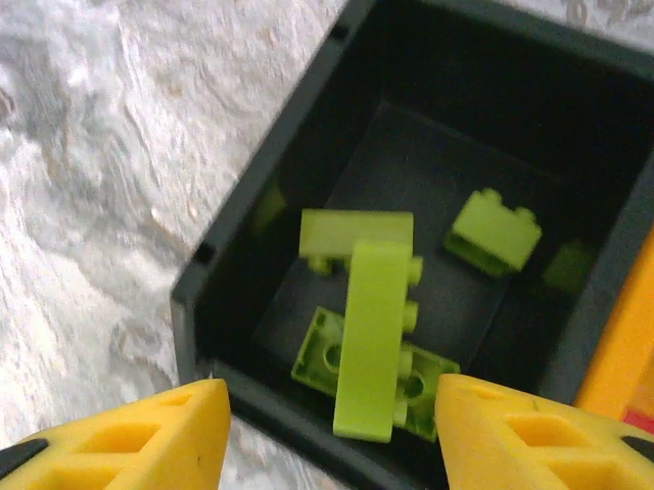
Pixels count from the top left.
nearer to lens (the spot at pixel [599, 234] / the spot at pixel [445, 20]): the spot at pixel [599, 234]
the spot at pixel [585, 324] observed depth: 0.111 meters
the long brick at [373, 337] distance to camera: 0.136 meters
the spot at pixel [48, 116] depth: 0.239 meters
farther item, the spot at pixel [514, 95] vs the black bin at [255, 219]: the spot at pixel [514, 95]
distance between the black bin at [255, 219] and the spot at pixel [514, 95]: 0.115 meters
